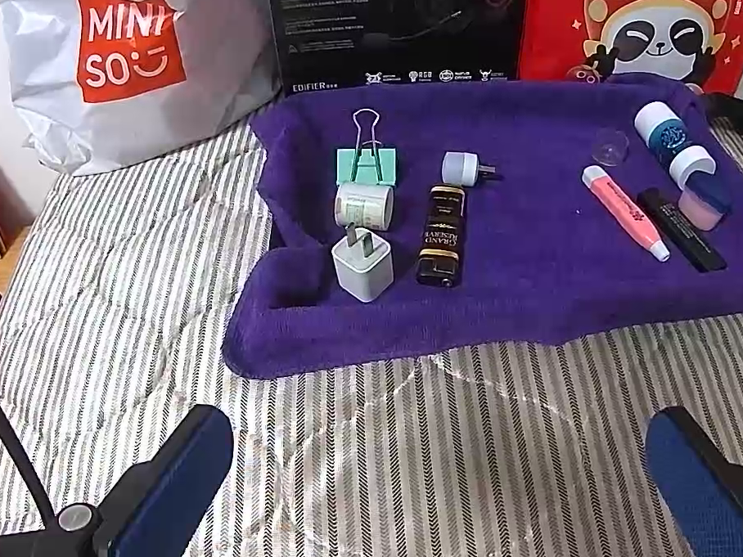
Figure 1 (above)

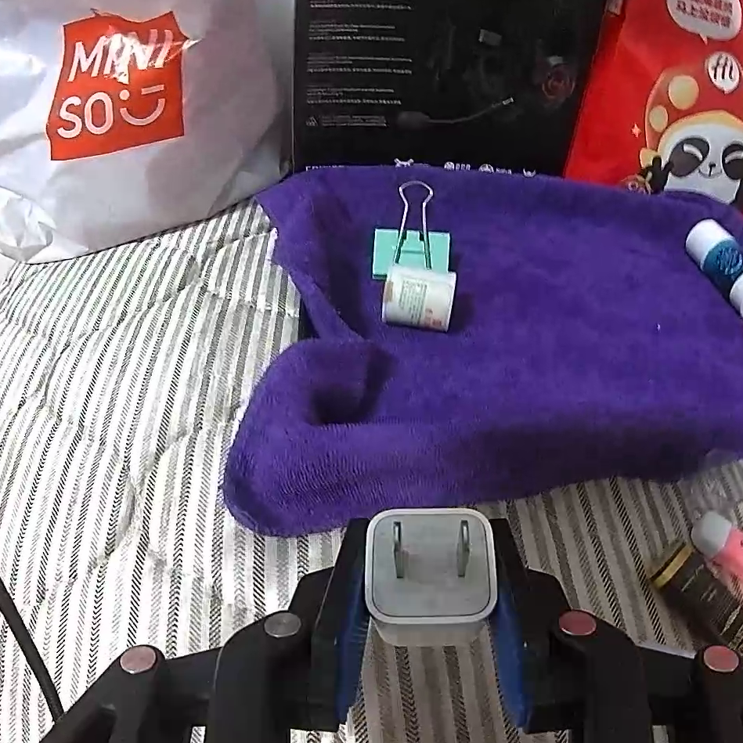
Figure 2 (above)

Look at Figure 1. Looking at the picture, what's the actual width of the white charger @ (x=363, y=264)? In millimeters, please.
39mm.

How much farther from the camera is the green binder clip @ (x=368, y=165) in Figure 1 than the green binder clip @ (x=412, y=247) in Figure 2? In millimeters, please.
91mm.

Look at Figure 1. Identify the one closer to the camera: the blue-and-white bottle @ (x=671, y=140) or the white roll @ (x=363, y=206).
The white roll.

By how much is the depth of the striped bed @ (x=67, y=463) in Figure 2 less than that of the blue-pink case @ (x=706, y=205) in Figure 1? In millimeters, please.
144mm.

